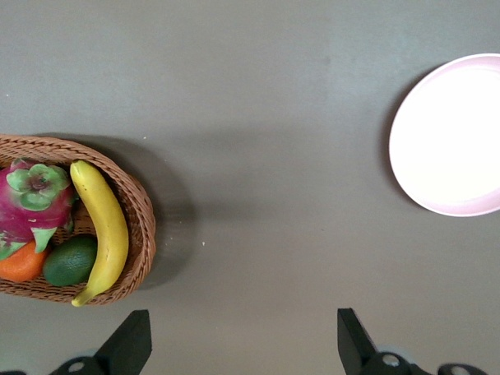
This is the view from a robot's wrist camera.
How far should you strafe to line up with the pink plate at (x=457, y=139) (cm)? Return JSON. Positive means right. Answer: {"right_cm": 25.8}
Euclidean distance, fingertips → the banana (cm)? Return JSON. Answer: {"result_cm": 33.8}
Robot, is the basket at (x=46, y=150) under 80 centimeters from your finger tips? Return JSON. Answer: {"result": true}
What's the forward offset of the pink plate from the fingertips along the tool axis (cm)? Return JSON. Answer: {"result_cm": 25.0}
